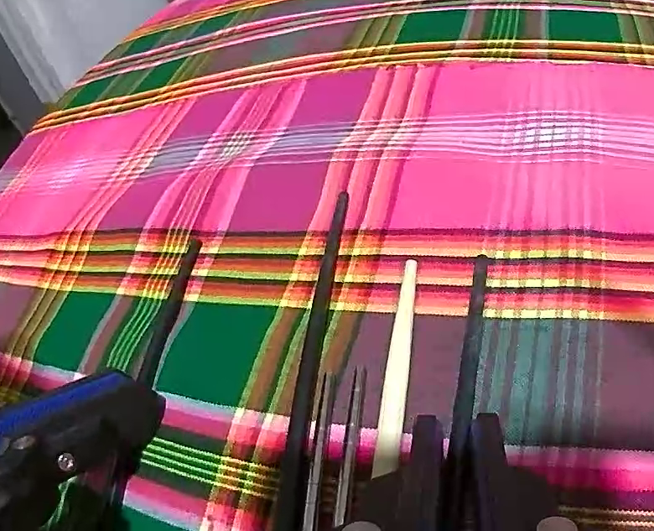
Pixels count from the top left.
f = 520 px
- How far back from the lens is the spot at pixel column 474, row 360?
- about 133 mm
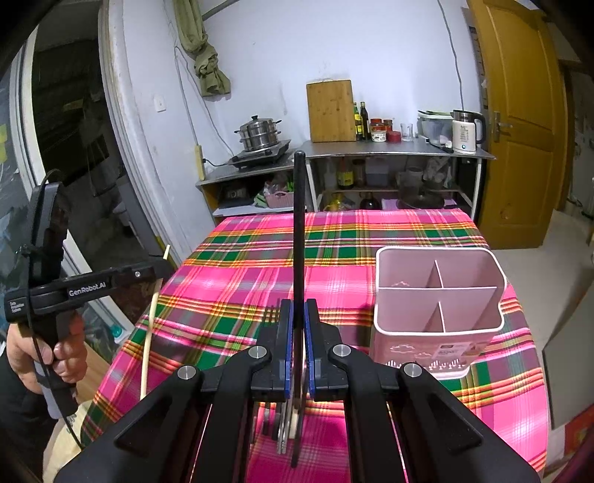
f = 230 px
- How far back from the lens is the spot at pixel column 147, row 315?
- about 424 mm
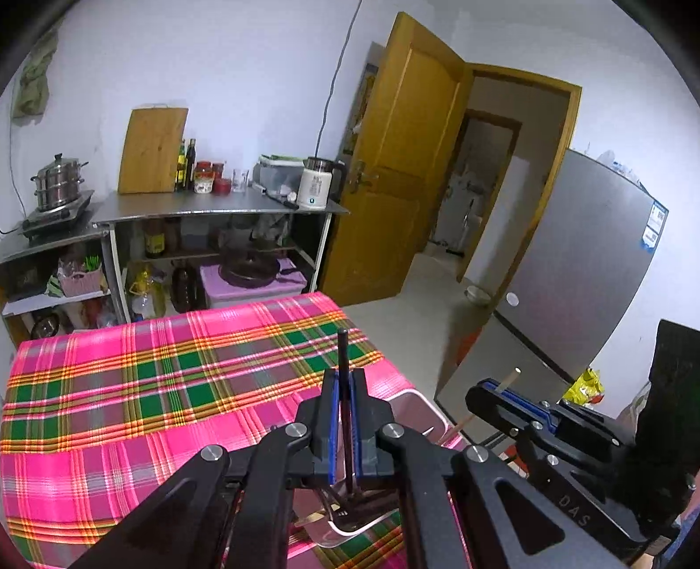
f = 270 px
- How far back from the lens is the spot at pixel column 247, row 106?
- about 1158 mm
